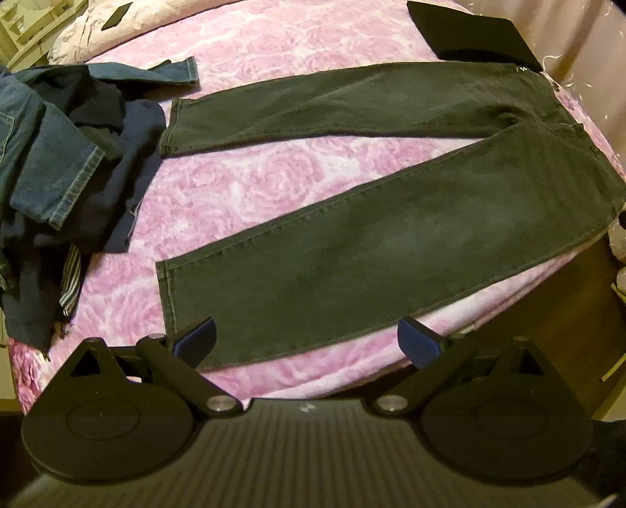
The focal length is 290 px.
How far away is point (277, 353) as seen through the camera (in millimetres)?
308

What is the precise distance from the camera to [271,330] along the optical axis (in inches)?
12.52

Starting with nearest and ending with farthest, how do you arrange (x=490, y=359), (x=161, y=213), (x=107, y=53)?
1. (x=490, y=359)
2. (x=161, y=213)
3. (x=107, y=53)

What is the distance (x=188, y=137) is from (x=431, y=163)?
389 mm

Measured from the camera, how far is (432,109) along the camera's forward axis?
42.8cm

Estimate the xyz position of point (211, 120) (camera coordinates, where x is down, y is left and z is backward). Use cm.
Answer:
(-23.1, 16.9, -44.9)

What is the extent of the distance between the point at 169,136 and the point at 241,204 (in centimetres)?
20.3

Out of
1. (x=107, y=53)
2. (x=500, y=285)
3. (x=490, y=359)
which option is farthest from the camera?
(x=107, y=53)

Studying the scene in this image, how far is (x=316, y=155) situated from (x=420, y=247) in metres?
0.199

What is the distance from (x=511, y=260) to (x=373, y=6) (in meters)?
0.774

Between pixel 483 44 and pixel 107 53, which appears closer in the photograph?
pixel 483 44

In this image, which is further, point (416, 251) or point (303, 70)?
point (303, 70)

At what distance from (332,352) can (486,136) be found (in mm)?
428

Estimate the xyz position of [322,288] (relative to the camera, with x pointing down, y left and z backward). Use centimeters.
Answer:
(4.0, -1.6, -33.2)

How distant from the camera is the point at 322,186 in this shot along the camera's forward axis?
1.285 ft

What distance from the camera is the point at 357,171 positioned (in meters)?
0.398

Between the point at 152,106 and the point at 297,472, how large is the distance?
60.1 cm

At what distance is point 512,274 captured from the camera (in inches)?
12.30

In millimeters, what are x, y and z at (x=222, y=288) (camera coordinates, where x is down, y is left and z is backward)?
(42, 104, -341)

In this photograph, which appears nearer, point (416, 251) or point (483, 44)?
point (416, 251)

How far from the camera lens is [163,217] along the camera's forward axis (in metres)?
0.392

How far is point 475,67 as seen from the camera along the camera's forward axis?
1.532 feet

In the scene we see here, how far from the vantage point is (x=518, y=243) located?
323 millimetres
